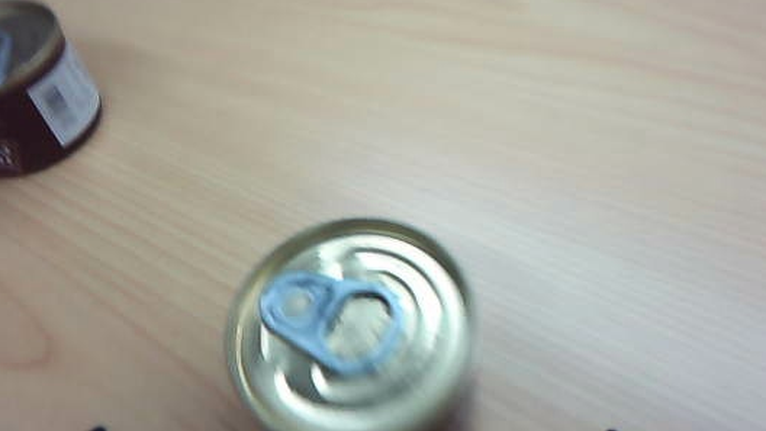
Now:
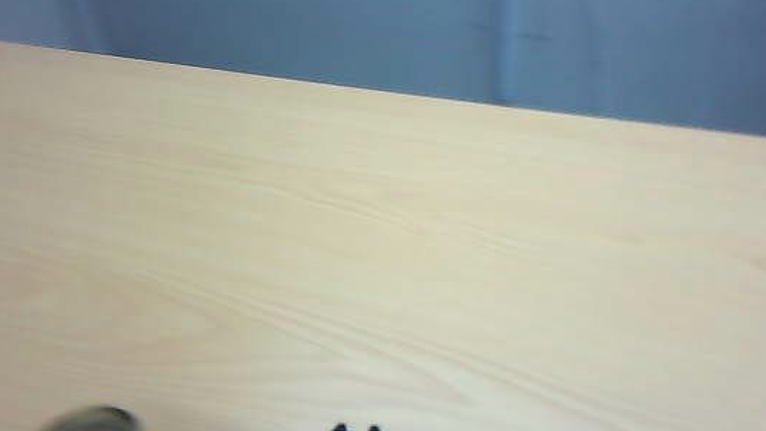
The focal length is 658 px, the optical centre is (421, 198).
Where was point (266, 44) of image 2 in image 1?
out of view
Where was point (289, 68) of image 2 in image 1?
out of view
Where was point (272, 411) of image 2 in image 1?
[233, 7]
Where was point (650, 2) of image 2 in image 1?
out of view
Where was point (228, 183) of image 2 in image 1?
out of view
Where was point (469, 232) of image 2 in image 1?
out of view
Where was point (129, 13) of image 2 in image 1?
out of view
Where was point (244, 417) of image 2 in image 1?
[196, 12]
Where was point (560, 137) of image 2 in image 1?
out of view
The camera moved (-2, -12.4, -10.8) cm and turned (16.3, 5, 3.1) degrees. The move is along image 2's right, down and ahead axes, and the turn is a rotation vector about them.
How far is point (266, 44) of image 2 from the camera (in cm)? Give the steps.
In image 1: out of view, so can't triangulate
Estimated depth ≈ 228.4 cm
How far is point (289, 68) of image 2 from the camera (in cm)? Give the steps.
In image 1: out of view, so can't triangulate
Estimated depth ≈ 231.6 cm
